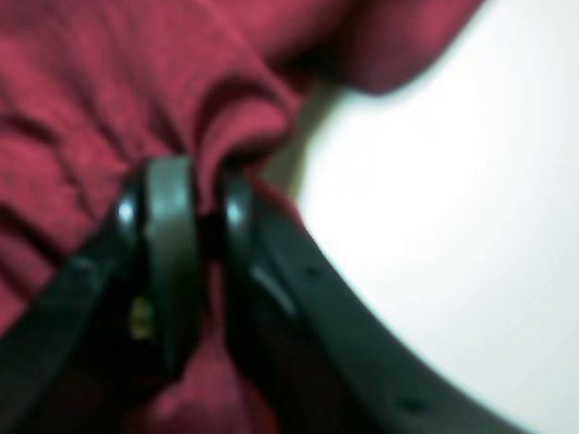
spatial distance the surface at (493,284) to the surface at (539,350) (cm) ... 1.8
depth of the surface at (539,350) (cm) ... 12.8
the surface at (562,399) to the surface at (535,72) dist (cm) ... 8.2
the surface at (535,72) depth value (cm) ... 14.6
the surface at (493,284) depth (from camera) (cm) ... 13.3
distance from the surface at (41,320) to the surface at (450,250) (cm) ... 10.2
more distant of the surface at (450,250) / the surface at (61,358) ... surface at (450,250)
the surface at (562,399) camera distance (cm) ... 12.5
